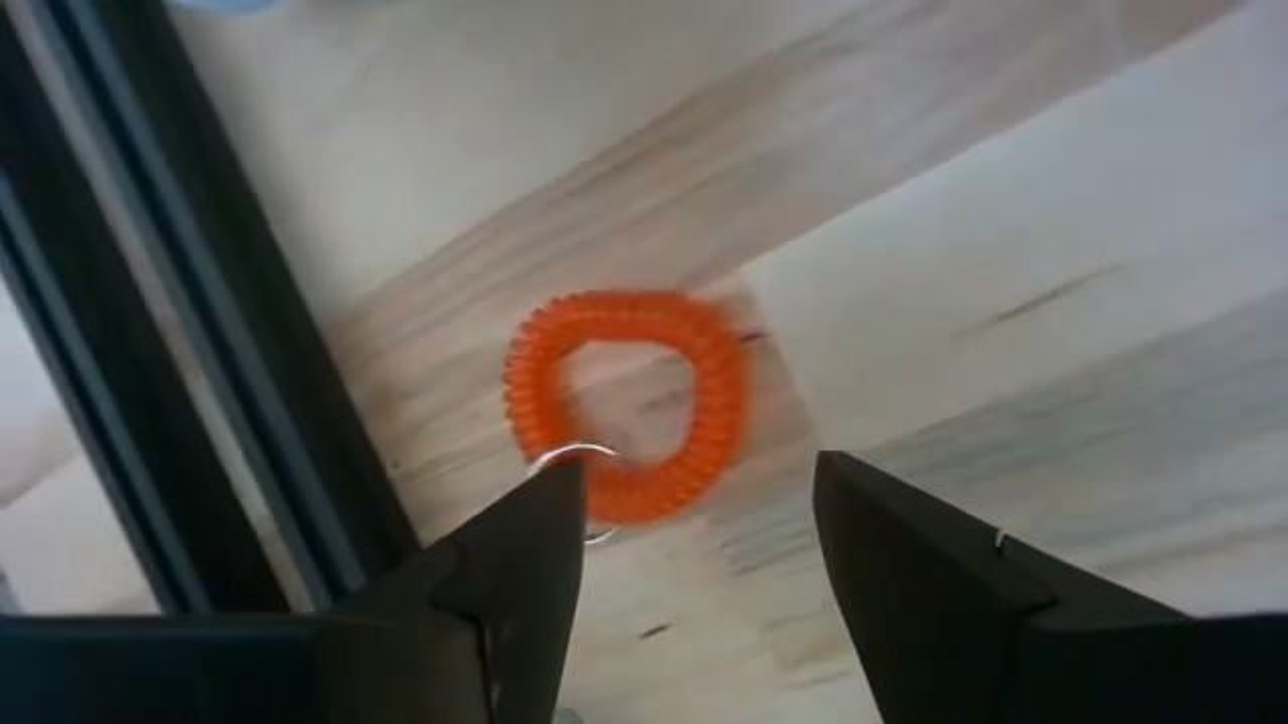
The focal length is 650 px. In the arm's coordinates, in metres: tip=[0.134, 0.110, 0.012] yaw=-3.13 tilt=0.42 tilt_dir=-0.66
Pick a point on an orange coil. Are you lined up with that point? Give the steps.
Orange coil: pixel (636, 495)
Going straight down, the gripper lands at: (738, 451)
Offset right in the picture ≈ -0.021 m
Offset up in the picture ≈ -0.011 m
Picture right, in the arm's axes = (cos(yaw), sin(yaw)) = (cos(-3.13), sin(-3.13)) = (-1.000, -0.012)
Picture up, in the arm's axes = (-sin(yaw), cos(yaw)) = (0.012, -1.000)
Move = offset right * picture right + offset up * picture up = -0.021 * (-1.000, -0.012) + (-0.011) * (0.012, -1.000) = (0.021, 0.011) m
Goal = tip + move = (0.134, 0.110) + (0.021, 0.011) = (0.155, 0.121) m
Length of the move = sqrt(0.021^2 + 0.011^2) = 0.024 m
Lined up (within 0.02 m)? 0.024 >= 0.02, so no
